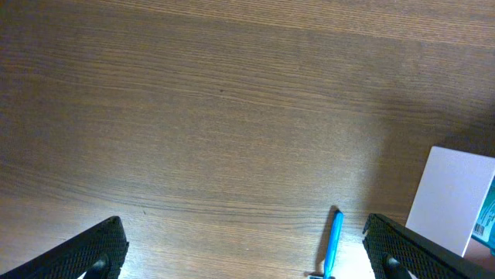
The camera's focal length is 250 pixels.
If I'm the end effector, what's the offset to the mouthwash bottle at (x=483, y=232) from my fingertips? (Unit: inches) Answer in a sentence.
Shift 9.6 inches right, 5.0 inches down and 4.7 inches forward.
